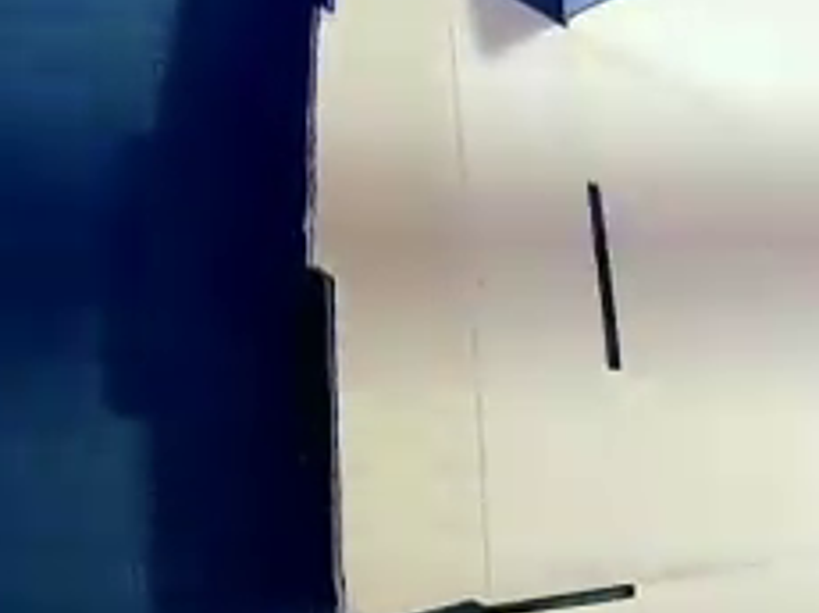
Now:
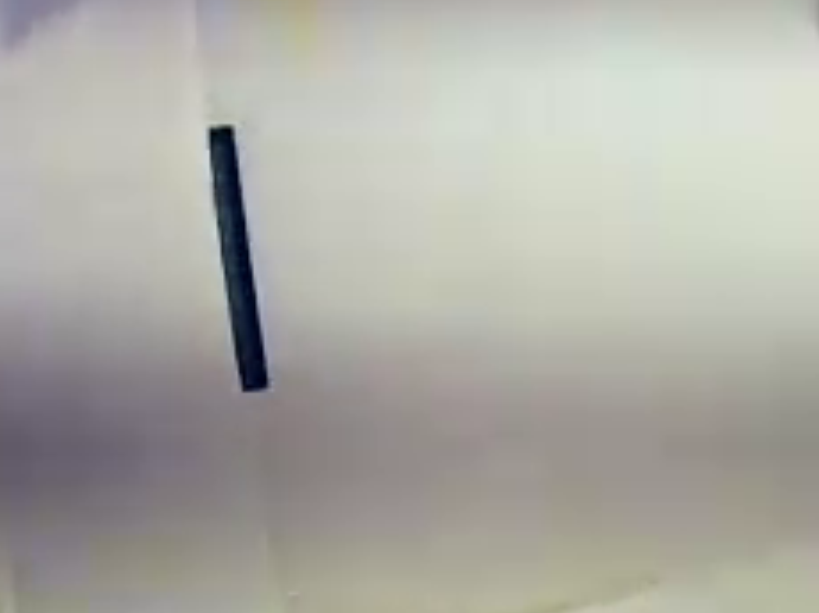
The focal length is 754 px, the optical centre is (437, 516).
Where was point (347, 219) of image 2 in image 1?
[651, 259]
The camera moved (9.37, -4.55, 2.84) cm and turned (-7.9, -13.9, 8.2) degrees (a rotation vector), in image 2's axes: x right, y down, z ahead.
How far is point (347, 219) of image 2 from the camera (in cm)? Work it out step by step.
In image 1: (651, 259)
Lens distortion: too large to triangulate
Estimated depth ≈ 11.5 cm
